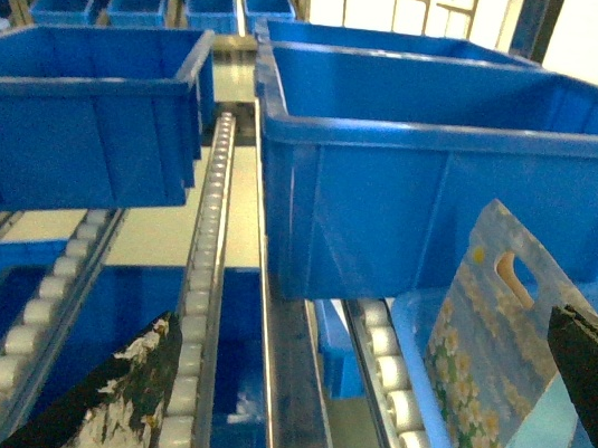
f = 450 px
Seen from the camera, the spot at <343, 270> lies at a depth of 0.388m.
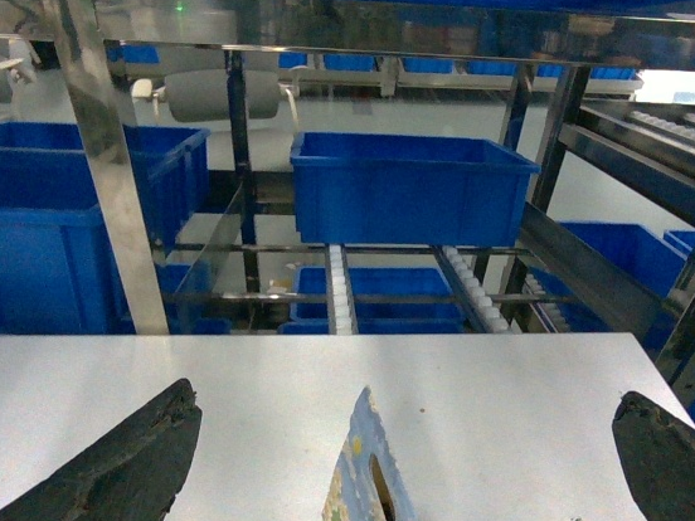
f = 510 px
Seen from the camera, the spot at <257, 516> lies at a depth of 0.397m.
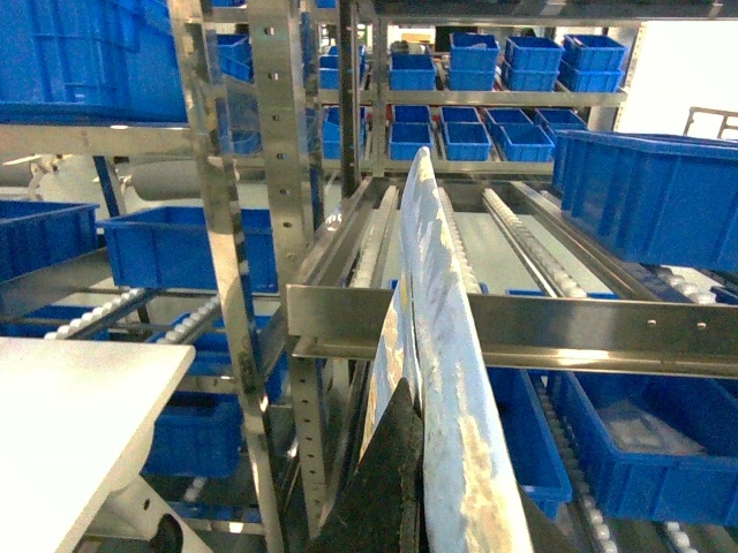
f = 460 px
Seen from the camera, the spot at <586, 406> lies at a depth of 0.988m.
